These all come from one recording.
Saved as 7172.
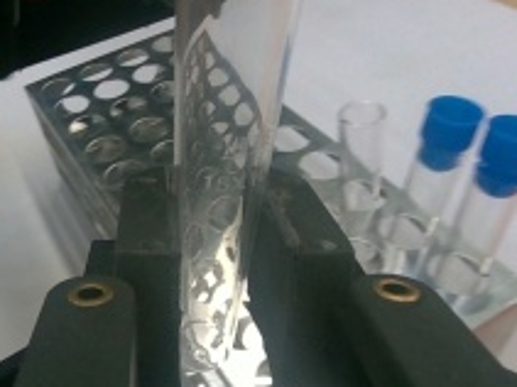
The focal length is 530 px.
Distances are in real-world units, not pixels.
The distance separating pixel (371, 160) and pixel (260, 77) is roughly 5.2 inches.
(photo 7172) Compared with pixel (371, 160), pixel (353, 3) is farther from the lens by 12.1 inches.
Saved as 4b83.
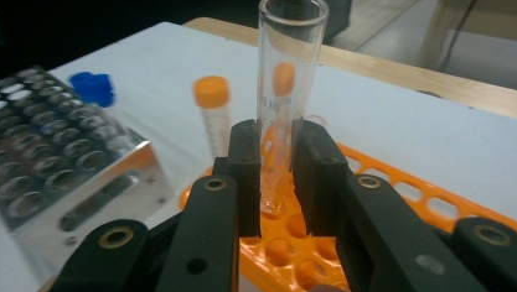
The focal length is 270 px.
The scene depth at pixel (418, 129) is 11.8 inches.
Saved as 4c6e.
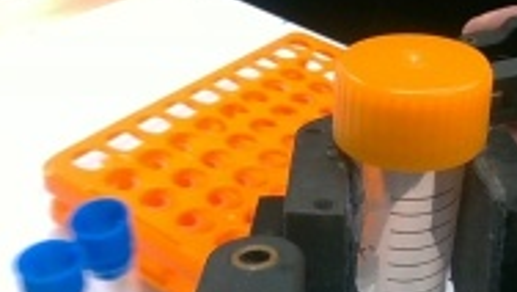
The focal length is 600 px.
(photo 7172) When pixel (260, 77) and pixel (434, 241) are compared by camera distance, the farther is pixel (434, 241).
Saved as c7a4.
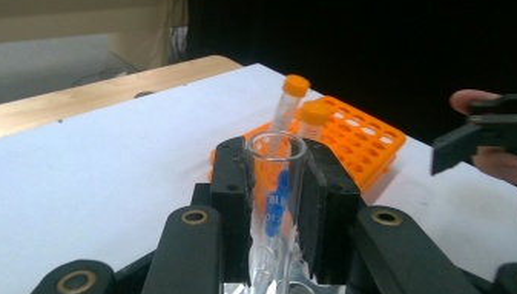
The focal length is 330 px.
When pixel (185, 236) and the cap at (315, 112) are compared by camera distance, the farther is the cap at (315, 112).
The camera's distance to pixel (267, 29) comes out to 54.6 inches.
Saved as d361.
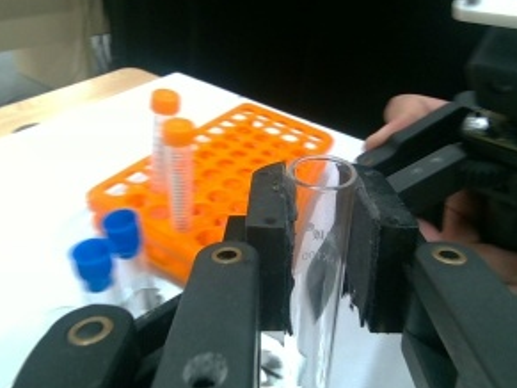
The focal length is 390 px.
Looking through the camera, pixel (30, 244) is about 12.4 inches away.
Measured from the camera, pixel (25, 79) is 78.0 inches away.
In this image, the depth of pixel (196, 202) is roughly 12.2 inches.
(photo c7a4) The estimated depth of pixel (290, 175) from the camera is 3.5 inches.
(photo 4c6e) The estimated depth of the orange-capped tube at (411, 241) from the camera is 3.6 inches.
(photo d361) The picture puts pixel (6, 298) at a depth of 10.8 inches.
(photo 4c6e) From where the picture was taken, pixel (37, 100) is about 17.0 inches away.
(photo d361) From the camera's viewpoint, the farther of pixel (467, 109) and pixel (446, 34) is pixel (446, 34).
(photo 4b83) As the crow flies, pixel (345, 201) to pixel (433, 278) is 1.2 inches.
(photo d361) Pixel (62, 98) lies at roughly 21.9 inches from the camera.
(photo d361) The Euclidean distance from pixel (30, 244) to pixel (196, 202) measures 5.4 inches.
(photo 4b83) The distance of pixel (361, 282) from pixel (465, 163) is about 10.2 inches.
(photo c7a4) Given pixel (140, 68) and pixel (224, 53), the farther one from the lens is pixel (140, 68).
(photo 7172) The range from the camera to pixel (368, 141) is 7.5 inches.
